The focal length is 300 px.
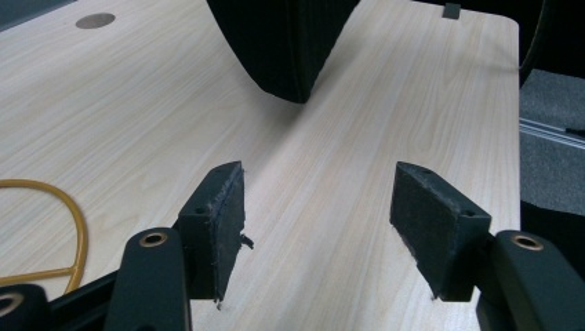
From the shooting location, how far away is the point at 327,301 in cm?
16.9

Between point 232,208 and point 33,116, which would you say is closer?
point 232,208

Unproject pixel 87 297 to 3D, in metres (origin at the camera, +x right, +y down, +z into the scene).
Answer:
(-0.042, 0.027, 0.061)

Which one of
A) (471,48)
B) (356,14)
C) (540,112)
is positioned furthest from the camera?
(540,112)

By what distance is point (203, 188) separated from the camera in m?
0.084

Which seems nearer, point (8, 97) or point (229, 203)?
point (229, 203)

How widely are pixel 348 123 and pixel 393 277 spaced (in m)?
0.137

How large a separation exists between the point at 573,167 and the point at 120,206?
4.745 ft

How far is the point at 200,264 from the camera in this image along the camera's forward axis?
74mm

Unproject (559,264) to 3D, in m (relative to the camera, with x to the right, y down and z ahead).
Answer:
(0.053, 0.020, 0.060)

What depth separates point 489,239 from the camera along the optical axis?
0.072 meters

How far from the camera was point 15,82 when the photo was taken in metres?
0.307

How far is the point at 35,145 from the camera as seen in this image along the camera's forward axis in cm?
24.8

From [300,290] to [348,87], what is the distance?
20.4 centimetres

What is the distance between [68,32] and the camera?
1.237 ft

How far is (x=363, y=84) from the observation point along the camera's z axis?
30.4cm

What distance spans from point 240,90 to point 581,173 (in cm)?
134.1
